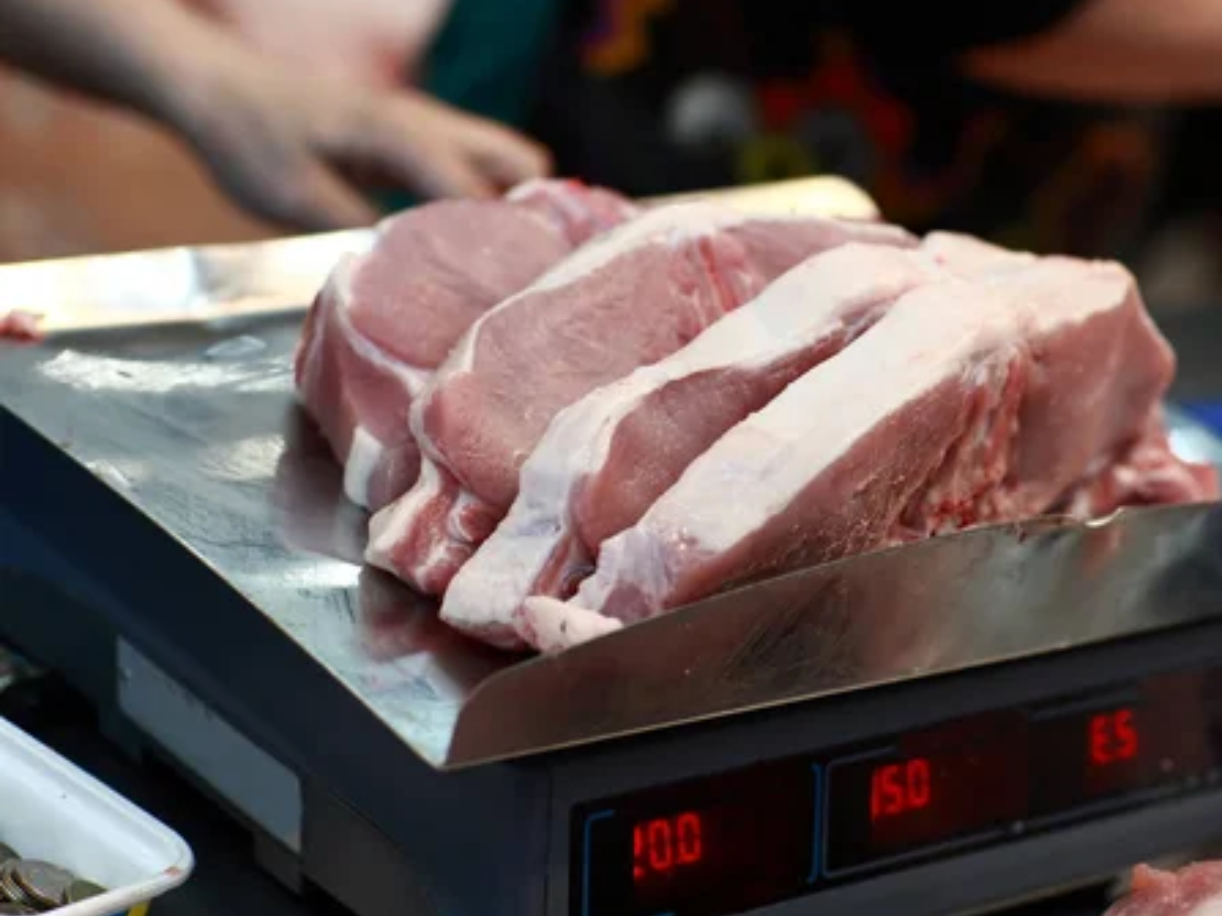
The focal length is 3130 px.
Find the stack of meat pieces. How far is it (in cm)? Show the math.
Pixel: (714, 403)
Edges: (313, 411), (1165, 386)
Apparent size = sqrt((1165 - 313)^2 + (411 - 386)^2) = 852 px
True size ≈ 25.0 cm
Depth = focal length * true size / apparent size = 3130 * 25.0 / 852 = 91.8 cm
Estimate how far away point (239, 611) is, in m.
0.874
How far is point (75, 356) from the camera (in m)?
0.987
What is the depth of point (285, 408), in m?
0.981
